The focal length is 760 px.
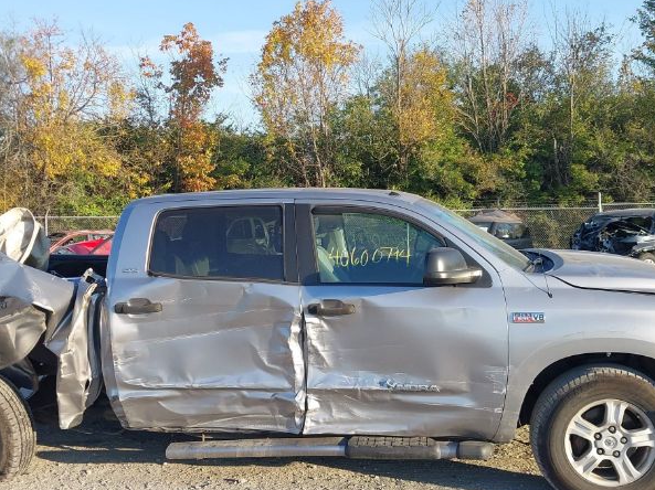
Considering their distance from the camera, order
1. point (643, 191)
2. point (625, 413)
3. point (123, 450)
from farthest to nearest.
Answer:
point (643, 191) → point (123, 450) → point (625, 413)

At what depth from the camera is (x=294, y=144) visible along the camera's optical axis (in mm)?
29679

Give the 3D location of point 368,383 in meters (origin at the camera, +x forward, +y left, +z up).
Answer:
(4.62, -0.25, -0.84)

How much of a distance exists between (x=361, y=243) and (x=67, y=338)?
2.02 meters

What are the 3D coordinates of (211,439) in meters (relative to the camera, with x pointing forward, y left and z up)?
(5.03, 0.77, -1.29)

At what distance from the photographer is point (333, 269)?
4.78 meters

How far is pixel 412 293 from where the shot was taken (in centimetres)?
460

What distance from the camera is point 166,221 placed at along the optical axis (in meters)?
5.03

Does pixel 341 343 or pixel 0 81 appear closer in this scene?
pixel 341 343

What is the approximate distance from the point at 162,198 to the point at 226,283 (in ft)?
2.67

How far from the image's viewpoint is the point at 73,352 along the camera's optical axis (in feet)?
16.3

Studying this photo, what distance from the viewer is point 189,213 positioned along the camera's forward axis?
16.5 ft

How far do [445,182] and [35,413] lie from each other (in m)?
24.6

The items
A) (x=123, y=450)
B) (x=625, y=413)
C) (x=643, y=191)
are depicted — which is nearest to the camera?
(x=625, y=413)

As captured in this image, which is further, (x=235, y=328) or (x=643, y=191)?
(x=643, y=191)

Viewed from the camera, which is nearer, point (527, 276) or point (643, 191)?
point (527, 276)

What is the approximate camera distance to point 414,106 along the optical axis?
29634mm

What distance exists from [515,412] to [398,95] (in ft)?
86.0

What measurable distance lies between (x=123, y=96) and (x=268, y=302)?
85.5 ft

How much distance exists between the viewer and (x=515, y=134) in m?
30.9

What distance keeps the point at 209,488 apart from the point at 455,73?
2955cm

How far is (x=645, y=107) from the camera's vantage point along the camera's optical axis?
2856 centimetres

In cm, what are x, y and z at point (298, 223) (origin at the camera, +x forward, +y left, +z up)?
(488, 18, 14)
